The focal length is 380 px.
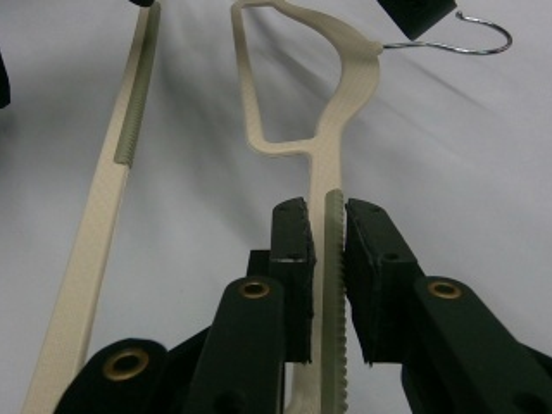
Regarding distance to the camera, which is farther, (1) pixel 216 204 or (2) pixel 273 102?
(2) pixel 273 102

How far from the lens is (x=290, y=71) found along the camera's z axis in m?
0.251

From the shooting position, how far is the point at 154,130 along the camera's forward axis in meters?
0.222

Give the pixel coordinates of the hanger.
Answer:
(342, 95)

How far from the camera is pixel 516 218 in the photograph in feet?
0.645

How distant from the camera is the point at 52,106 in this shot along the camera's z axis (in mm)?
231

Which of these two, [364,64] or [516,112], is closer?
[364,64]

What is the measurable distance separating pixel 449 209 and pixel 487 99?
0.318 ft

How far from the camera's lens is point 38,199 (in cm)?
19.8

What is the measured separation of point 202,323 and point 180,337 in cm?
1.1

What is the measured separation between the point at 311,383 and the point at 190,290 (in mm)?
105

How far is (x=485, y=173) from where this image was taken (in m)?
0.211

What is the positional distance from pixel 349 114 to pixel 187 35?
0.566 ft

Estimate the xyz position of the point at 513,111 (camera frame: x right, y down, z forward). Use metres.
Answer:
(0.155, -0.063, 0.237)

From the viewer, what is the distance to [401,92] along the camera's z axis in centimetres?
24.2

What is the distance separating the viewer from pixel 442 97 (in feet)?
0.791

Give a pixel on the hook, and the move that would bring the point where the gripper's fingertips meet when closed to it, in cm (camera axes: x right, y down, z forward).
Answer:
(483, 52), offset (13.8, -11.9, 15.4)

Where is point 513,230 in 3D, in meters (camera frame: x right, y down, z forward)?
(0.126, 0.012, 0.192)

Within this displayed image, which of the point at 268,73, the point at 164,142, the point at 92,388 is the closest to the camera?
the point at 92,388
